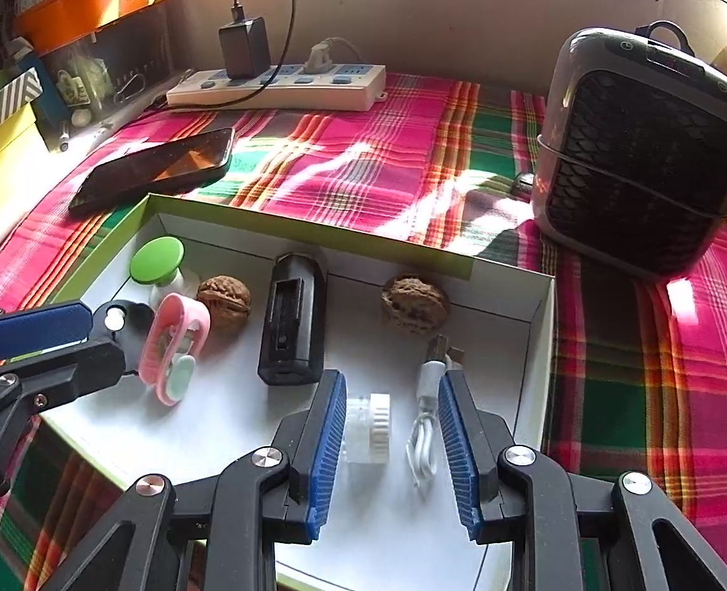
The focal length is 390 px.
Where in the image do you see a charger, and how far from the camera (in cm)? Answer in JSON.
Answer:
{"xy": [246, 48], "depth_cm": 34.4}

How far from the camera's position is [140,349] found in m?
0.174

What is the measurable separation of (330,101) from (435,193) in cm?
16.8

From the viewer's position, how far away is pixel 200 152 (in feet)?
0.979

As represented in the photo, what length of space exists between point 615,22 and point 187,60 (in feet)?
2.086

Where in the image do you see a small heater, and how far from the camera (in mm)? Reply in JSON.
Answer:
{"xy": [640, 156], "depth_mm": 148}

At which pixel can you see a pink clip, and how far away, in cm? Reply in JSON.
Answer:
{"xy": [173, 347], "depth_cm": 16.1}

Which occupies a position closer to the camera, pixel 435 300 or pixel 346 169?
pixel 435 300

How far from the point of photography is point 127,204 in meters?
0.280

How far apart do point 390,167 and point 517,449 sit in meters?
0.241

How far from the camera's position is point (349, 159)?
290 mm

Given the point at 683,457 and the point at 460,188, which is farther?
the point at 460,188

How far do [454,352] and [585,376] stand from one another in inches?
2.68

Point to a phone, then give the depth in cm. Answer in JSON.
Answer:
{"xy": [155, 170], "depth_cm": 28.8}

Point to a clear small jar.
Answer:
(366, 426)

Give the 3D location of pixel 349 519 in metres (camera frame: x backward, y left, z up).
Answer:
(-0.136, 0.007, -0.088)

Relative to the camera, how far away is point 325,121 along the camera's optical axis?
0.334 metres

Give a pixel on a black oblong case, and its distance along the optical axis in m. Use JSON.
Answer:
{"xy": [292, 323], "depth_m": 0.170}

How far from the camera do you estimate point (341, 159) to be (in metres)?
0.292

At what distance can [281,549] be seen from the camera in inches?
5.05

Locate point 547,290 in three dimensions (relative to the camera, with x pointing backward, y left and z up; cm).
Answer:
(-16.3, -8.2, 0.2)

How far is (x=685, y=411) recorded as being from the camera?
0.145m

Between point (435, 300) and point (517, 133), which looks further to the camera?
point (517, 133)
